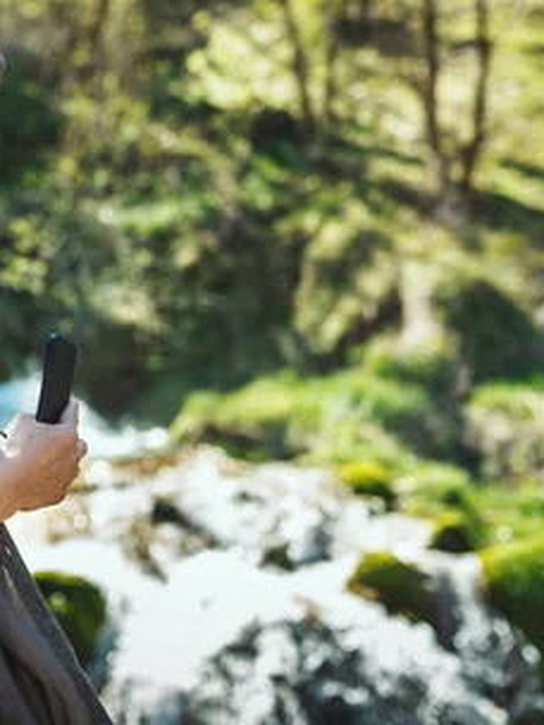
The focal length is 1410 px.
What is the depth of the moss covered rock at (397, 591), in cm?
585.5
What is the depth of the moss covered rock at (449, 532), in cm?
654.7
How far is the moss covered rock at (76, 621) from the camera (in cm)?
557.0
